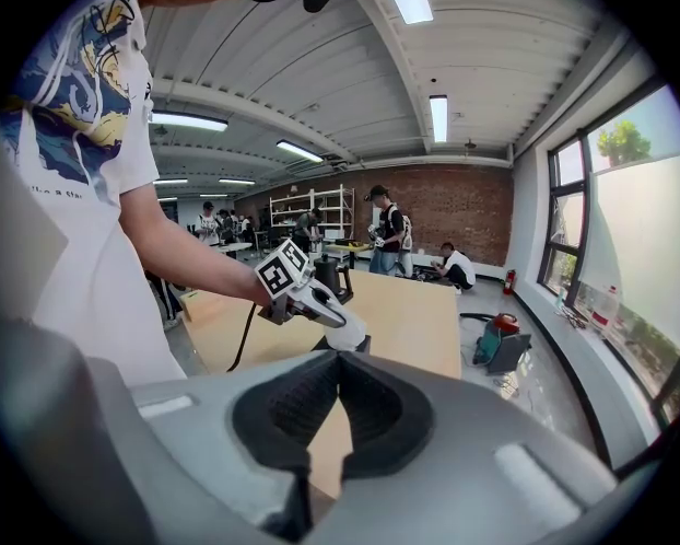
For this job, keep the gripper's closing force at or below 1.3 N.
Operator: Is the box seen at (361,345) nearer than 2 feet to the camera or not? (Y/N)
Robot: Y
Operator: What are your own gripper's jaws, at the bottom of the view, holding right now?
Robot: Nothing.
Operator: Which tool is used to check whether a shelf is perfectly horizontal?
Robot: A spirit level.
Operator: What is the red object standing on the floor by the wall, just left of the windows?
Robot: A fire extinguisher.
Operator: How far off is the spot at (469,333) from whoever took this picture?
Robot: Its depth is about 4.9 feet.
Operator: the depth at the spot at (291,152)?
Robot: Looks like 11.3 feet.
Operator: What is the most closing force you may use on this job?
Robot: 1.3 N
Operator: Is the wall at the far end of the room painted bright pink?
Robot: No, it's brown brick.
Operator: What's the distance to the spot seen at (344,331) from the camera position?
Robot: Its depth is about 1.1 feet.
